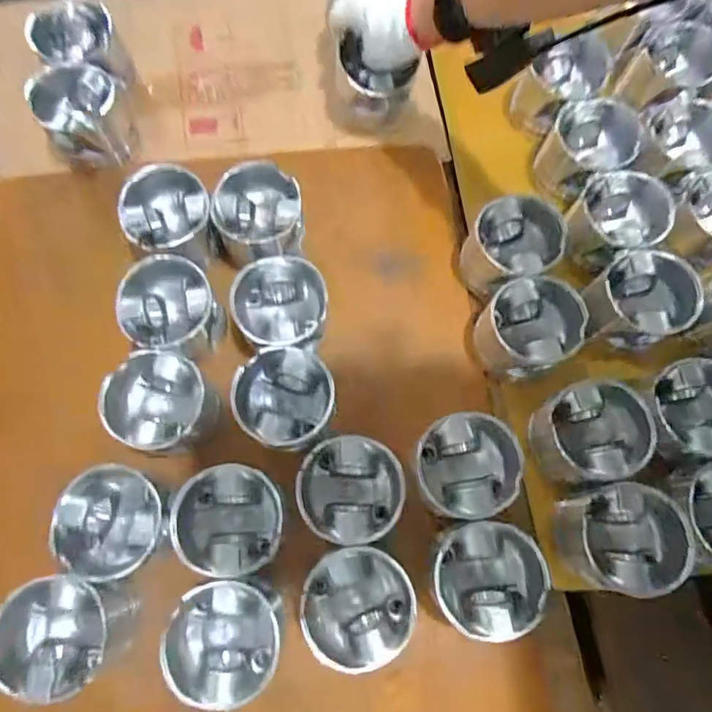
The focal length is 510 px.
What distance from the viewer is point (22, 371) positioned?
58.7 cm

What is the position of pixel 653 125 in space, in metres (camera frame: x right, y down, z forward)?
(0.307, -0.238, 0.525)

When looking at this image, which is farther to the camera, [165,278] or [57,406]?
[57,406]

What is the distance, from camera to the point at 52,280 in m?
0.58

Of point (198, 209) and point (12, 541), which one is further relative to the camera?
point (12, 541)

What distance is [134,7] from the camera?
58.2 centimetres

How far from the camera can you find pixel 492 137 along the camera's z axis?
0.66 m

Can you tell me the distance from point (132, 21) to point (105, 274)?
0.29m

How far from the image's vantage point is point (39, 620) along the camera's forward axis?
41.1 centimetres

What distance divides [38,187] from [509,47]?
480 mm

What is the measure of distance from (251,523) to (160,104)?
0.48 m

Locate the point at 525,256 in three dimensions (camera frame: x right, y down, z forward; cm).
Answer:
(16.4, -9.6, 49.1)

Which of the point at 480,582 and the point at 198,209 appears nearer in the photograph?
the point at 480,582

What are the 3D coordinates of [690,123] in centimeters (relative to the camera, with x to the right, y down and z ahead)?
(35.5, -24.7, 54.1)

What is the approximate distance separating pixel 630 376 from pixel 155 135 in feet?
1.90

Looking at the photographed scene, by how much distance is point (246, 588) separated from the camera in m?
0.40

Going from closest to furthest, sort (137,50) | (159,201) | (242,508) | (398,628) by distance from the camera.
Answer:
(398,628)
(242,508)
(159,201)
(137,50)

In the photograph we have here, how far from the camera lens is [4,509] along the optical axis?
0.57m

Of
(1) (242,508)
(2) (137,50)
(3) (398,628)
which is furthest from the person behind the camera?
(2) (137,50)

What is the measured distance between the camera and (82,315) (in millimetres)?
615

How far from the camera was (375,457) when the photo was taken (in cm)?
43.6

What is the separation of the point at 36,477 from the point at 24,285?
221 mm

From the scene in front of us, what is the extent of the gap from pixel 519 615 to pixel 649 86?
1.943ft
